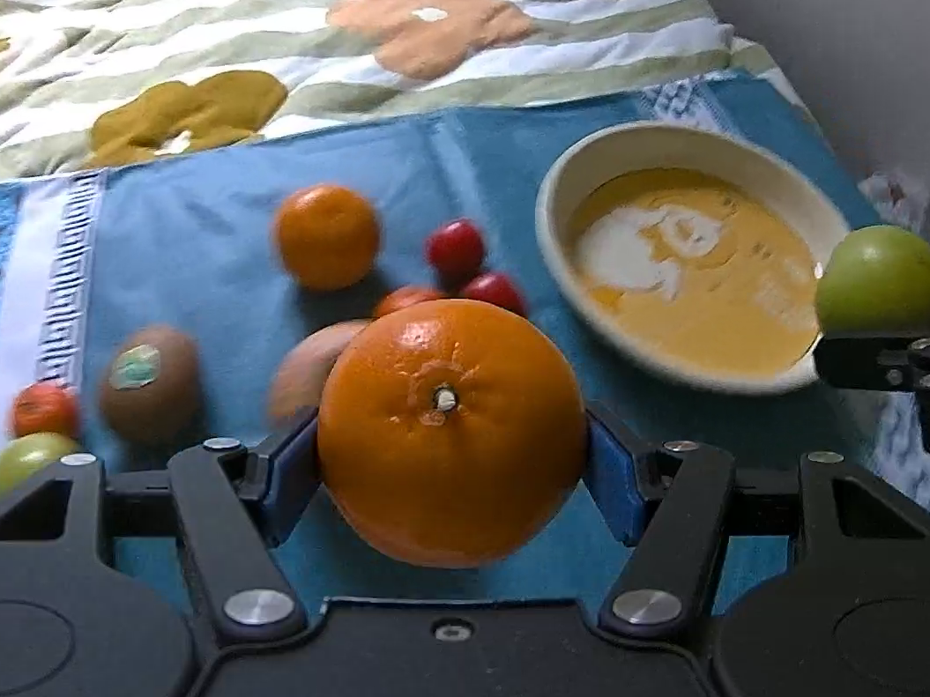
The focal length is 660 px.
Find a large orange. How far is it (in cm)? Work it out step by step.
Location: (452, 423)
Edges: (317, 433), (586, 433)
Size in pixels = 586 - 317 = 269 px
True size ≈ 5.4 cm
Distance = focal length · true size / size in pixels = 660 · 5.4 / 269 = 13.2 cm
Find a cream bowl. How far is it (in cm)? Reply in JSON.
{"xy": [594, 161], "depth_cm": 39.6}
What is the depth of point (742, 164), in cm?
40.6
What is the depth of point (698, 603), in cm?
6.2
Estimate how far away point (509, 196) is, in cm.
40.4
